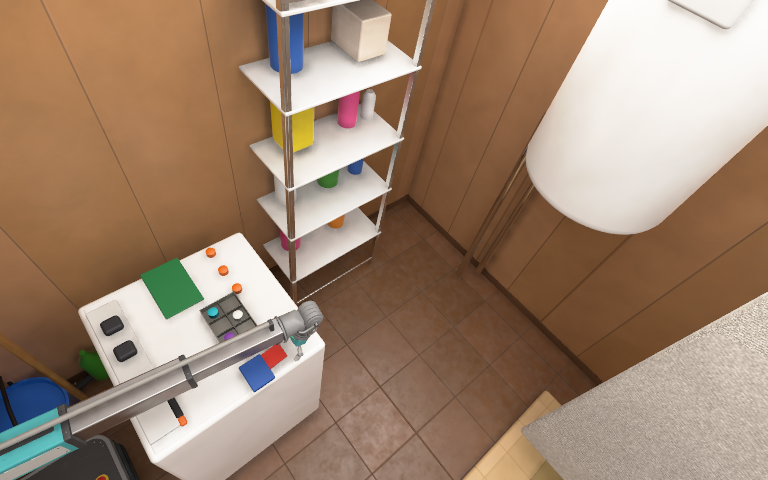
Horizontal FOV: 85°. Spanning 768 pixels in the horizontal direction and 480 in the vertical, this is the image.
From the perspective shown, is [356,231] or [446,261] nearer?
[356,231]

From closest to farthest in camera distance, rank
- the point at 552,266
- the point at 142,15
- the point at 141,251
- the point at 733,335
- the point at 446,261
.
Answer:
the point at 733,335 < the point at 142,15 < the point at 141,251 < the point at 552,266 < the point at 446,261

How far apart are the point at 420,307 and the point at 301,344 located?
1325mm

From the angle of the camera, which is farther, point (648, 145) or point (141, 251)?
point (141, 251)

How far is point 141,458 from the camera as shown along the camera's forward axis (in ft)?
6.319

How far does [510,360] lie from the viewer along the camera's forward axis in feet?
8.199

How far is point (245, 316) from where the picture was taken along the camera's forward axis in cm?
151.0

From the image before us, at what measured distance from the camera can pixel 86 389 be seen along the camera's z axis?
6.756ft

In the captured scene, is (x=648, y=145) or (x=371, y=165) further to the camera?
(x=371, y=165)

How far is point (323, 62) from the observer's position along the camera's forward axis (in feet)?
5.095

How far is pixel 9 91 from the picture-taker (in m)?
1.080

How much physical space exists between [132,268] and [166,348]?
581 mm

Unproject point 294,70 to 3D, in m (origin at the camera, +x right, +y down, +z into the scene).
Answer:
(-0.315, -0.596, 1.466)

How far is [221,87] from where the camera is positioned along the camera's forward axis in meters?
1.473

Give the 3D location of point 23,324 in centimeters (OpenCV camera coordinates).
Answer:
(-140.3, 32.9, 162.4)

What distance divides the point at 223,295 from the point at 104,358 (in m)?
0.409

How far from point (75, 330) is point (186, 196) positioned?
2.621 ft

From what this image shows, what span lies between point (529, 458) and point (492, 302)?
0.919m

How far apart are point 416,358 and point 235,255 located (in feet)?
4.116

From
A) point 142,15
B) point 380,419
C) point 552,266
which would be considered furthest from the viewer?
point 552,266

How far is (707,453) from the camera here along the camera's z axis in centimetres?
128.8

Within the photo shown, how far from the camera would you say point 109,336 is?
1.386 meters

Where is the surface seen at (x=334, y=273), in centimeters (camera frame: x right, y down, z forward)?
(-31.7, 21.4, 266.8)
